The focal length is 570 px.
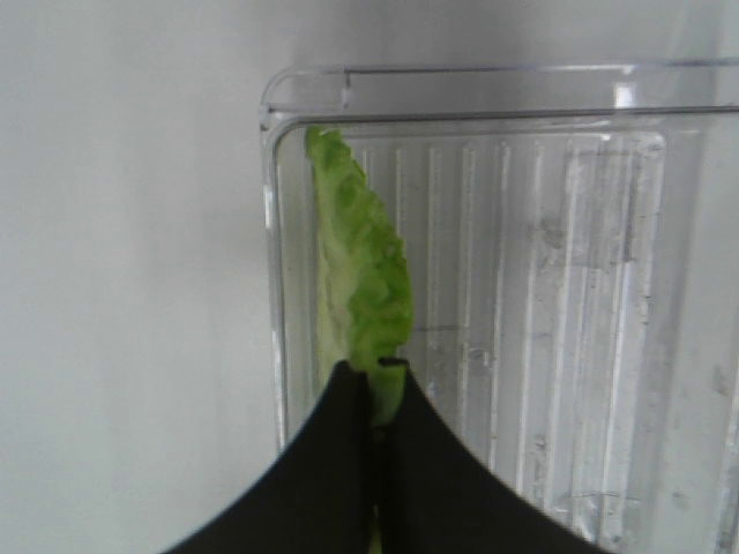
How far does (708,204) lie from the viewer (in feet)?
0.65

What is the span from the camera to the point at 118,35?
17.2cm

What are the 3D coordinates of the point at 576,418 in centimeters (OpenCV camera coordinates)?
(7.8, 6.2, 21.3)

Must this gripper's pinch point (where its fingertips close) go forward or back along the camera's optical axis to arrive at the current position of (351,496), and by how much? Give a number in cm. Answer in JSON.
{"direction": "back", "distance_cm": 5.0}

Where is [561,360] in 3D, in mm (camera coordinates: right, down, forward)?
(70, 40, 208)

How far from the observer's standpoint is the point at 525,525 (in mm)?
63

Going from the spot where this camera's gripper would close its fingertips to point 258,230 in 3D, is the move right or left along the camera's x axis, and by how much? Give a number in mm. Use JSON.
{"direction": "left", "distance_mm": 36}

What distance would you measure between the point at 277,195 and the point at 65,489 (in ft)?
0.43

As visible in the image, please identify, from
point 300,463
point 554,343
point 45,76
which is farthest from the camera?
point 554,343

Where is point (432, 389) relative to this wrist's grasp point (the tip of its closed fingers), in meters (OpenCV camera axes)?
(0.024, 0.018, 0.086)

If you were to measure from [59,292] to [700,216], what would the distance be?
0.22 m

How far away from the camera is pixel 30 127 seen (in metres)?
0.18

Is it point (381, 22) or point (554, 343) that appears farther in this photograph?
point (554, 343)

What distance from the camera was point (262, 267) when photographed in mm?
192

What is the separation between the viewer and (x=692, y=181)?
0.20 metres

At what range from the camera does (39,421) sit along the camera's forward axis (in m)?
0.20

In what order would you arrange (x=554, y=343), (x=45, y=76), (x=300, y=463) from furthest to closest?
(x=554, y=343) → (x=45, y=76) → (x=300, y=463)

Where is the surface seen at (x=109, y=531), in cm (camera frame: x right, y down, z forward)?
(-9.4, 10.2, 21.0)

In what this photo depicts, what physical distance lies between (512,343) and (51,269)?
15.8cm

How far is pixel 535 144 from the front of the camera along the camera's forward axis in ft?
0.62

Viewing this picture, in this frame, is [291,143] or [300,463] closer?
[300,463]

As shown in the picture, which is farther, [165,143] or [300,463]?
[165,143]

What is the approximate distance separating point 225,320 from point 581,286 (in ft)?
0.41

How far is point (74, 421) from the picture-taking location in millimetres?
199

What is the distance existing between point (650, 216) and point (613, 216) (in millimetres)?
13

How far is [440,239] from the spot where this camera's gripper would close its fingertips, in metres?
0.09

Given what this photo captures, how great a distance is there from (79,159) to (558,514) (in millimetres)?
214
